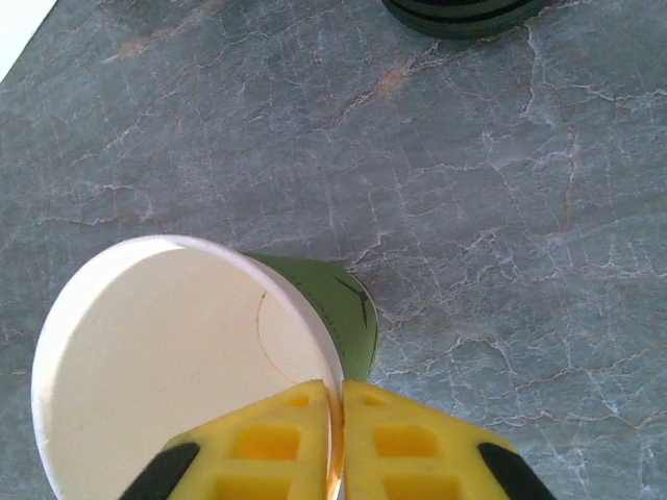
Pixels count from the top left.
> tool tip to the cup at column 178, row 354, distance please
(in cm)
7.4
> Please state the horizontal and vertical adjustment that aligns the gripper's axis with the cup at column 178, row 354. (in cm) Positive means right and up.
[-5.6, -2.4]
